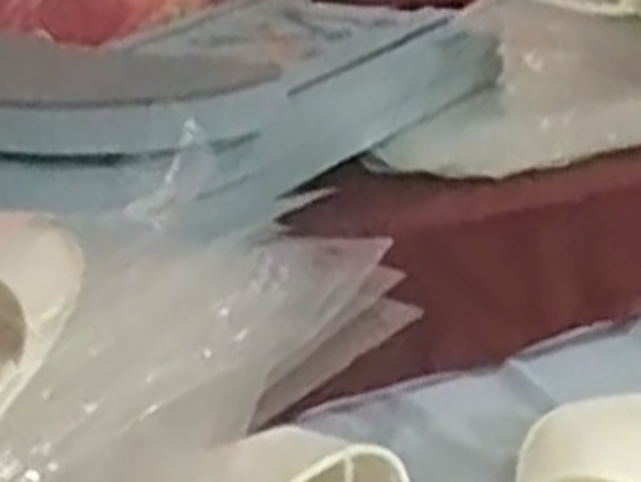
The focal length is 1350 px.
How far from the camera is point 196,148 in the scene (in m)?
0.891

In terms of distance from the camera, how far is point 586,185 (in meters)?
1.032

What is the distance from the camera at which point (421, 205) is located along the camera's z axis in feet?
3.255

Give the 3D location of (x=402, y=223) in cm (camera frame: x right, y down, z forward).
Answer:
(5.8, -1.2, 96.6)

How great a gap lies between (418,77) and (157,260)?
0.491 meters

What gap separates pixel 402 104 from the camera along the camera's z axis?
1.155 meters

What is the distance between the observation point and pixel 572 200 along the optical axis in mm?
1022

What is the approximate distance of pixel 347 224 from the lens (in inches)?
36.22

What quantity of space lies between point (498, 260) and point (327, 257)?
144 mm

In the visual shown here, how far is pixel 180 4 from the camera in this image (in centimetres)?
132.2

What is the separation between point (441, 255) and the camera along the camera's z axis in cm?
93.5

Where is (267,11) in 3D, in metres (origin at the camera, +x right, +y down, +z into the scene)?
(-0.053, -0.225, 1.349)

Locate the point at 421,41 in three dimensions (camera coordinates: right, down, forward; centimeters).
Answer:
(8.9, -17.5, 121.2)

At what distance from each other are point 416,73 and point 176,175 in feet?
1.282

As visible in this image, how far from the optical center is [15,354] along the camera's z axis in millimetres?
637

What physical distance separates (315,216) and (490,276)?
0.132m
